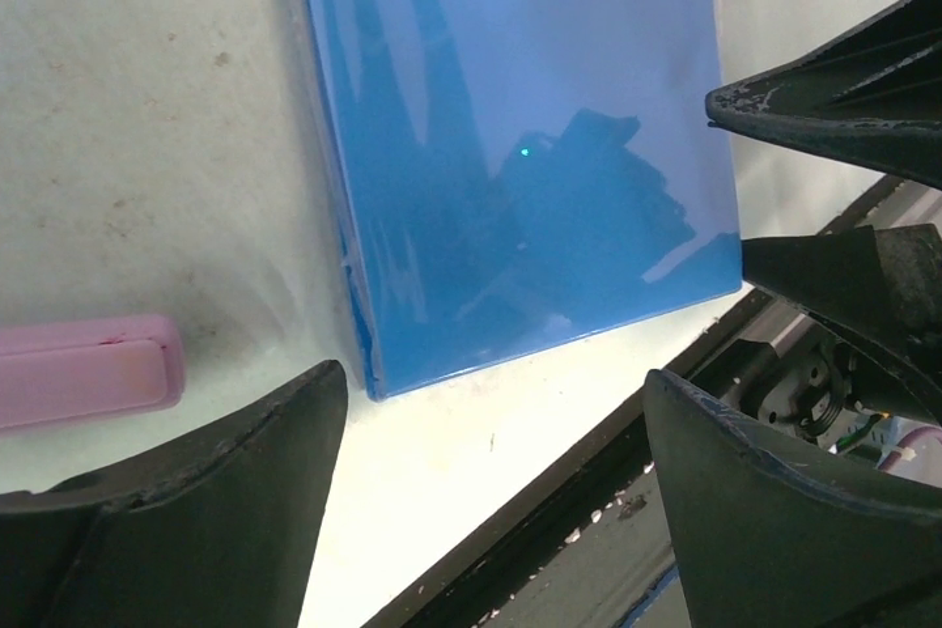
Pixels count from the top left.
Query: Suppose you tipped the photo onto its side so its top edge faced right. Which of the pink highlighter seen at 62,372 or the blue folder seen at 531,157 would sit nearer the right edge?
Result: the blue folder
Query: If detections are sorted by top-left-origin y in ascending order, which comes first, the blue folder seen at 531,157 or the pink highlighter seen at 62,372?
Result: the blue folder
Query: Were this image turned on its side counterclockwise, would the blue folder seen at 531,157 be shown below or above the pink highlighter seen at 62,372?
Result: above
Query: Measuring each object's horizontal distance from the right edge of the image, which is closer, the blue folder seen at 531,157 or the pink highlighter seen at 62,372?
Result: the blue folder
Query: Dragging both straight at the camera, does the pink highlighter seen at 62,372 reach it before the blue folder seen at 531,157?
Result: yes
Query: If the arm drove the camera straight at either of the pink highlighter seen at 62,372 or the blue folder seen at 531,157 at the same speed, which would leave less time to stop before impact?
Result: the pink highlighter
